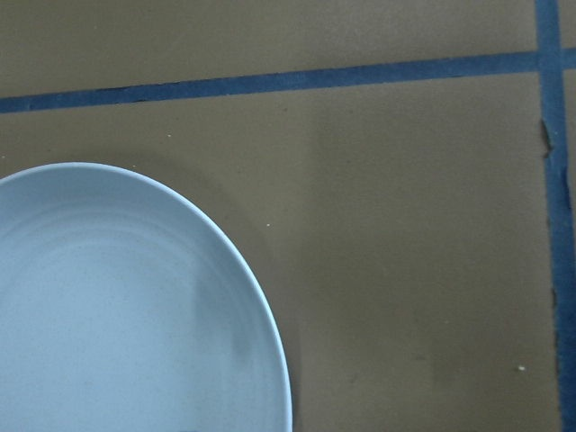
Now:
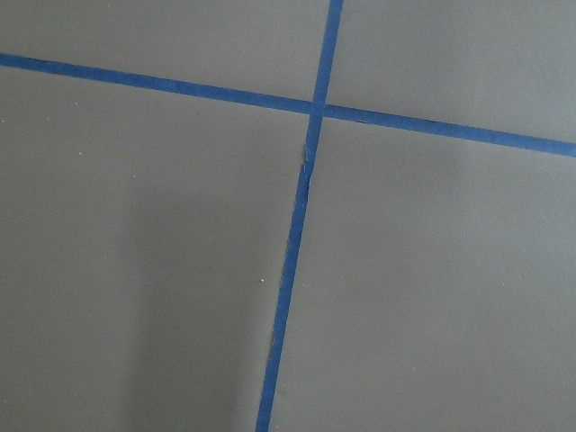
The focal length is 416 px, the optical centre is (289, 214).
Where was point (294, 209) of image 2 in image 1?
[551, 232]
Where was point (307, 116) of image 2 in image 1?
[535, 75]
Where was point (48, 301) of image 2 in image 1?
out of view
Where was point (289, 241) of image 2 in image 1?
[555, 291]
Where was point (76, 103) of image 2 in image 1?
[170, 136]
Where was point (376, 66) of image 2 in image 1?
out of view
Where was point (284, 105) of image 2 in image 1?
[491, 67]
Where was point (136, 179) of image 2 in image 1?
[271, 229]
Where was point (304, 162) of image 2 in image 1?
[549, 149]
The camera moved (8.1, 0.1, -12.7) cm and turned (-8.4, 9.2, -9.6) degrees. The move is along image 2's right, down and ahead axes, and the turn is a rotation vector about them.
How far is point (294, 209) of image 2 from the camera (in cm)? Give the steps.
Same point in image 1: (551, 232)
Lens distortion: small
With the camera's turn undone = (551, 232) rotated by (8.4, -9.2, 9.6) degrees = (464, 207)
Disparity in x = 464 - 294 = 170 px
Pixels from centre = 464 - 289 = 175 px
Depth = (focal length * move right - pixels from centre * move ahead) / disparity = (416 * 8.1 - 175 * (-12.7)) / 170 = (3369.6 - (-2222.5)) / 170 = 5592.1 / 170 = 32.9 cm
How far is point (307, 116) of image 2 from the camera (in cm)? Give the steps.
Same point in image 1: (535, 75)
Lens distortion: small
With the camera's turn undone = (535, 75) rotated by (8.4, -9.2, 9.6) degrees = (486, 56)
Disparity in x = 486 - 307 = 179 px
Pixels from centre = 486 - 289 = 197 px
Depth = (focal length * move right - pixels from centre * move ahead) / disparity = (416 * 8.1 - 197 * (-12.7)) / 179 = (3369.6 - (-2501.9)) / 179 = 5871.5 / 179 = 32.8 cm
